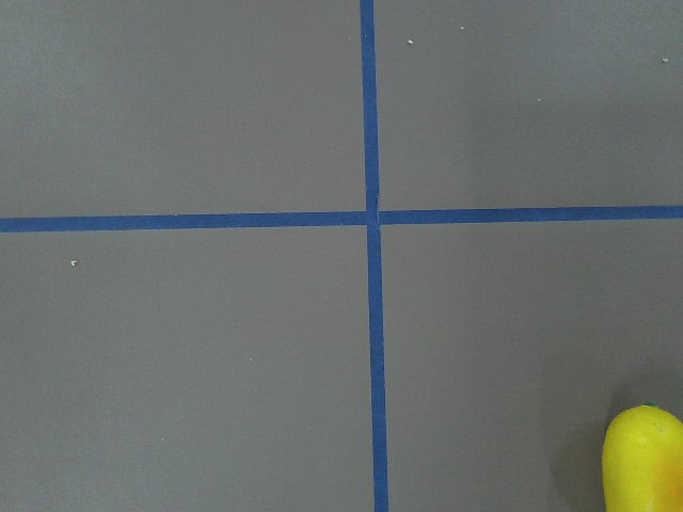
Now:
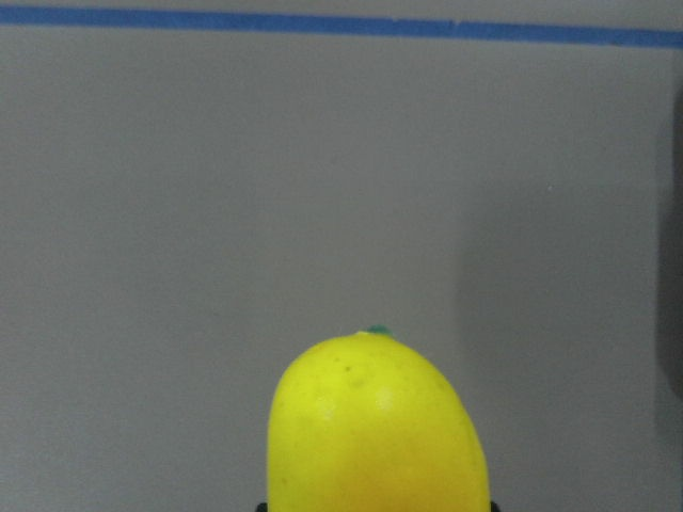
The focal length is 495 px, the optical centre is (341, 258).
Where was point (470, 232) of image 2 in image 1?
out of view
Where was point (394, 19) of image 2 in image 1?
out of view
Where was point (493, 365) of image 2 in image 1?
out of view
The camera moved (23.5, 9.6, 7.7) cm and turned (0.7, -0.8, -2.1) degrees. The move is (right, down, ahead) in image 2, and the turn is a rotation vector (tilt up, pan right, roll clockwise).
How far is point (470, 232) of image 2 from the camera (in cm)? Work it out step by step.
Same point in image 1: out of view, so can't triangulate
Depth by eye ≈ 28.4 cm
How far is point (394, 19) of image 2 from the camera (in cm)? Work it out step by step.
Same point in image 1: out of view, so can't triangulate
Depth by eye ≈ 28.7 cm
